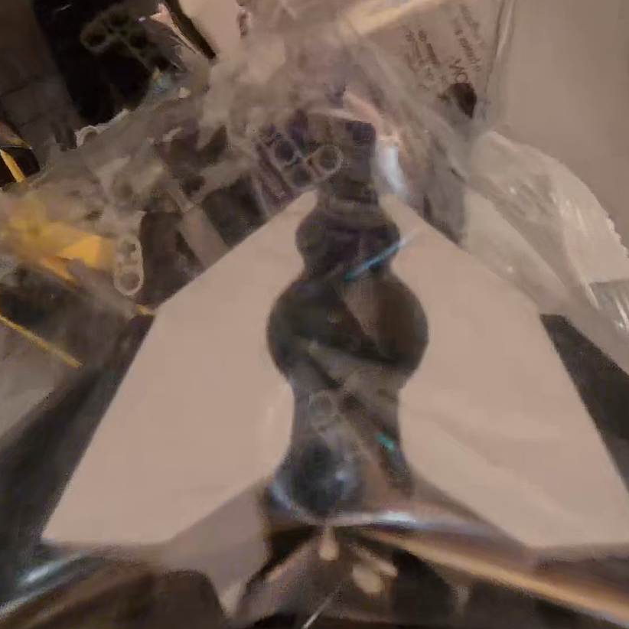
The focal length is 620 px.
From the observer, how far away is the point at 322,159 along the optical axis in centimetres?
14.7

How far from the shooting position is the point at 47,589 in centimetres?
6.4

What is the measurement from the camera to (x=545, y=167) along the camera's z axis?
0.149m

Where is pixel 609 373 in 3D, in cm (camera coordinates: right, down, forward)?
(4.1, 0.7, 8.3)

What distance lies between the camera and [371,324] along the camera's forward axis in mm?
100

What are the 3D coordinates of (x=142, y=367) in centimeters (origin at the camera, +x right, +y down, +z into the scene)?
(-2.3, 0.6, 8.7)

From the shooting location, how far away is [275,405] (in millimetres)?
81

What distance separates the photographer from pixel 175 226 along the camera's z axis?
0.505 feet

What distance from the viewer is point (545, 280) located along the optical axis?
14.1cm

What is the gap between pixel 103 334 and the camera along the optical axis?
0.507 feet

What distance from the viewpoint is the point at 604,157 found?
151mm
